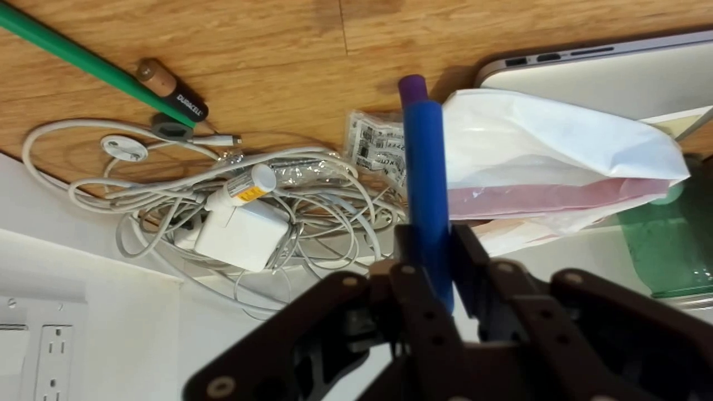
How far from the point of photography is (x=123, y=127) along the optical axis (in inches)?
10.88

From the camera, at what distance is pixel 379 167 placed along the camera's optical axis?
345mm

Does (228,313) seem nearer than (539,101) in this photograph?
No

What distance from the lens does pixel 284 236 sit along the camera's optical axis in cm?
39.8

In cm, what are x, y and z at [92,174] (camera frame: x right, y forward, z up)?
(-22.7, 34.7, 2.5)

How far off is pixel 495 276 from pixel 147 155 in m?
0.295

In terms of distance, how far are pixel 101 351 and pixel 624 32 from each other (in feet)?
1.589

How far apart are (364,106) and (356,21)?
8.0 centimetres

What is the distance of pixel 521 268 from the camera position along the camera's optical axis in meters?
0.126

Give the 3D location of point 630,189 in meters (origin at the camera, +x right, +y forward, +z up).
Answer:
(0.219, 0.330, 0.011)

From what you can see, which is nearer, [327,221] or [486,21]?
[486,21]

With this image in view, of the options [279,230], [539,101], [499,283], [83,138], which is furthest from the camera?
[279,230]

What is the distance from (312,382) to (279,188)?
28.2cm

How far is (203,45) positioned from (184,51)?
12mm

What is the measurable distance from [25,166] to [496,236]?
426 millimetres

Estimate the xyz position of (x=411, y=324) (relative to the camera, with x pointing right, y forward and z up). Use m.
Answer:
(0.012, 0.093, -0.028)

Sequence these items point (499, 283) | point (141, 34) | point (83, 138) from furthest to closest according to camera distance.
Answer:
point (83, 138), point (141, 34), point (499, 283)

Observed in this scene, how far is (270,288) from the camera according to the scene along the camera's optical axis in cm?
52.1

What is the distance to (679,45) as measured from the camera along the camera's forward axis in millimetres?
247

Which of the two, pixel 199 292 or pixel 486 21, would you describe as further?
pixel 199 292

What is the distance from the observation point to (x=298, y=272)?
1.699 ft

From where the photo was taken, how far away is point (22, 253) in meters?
0.315

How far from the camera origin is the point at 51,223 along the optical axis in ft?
1.095
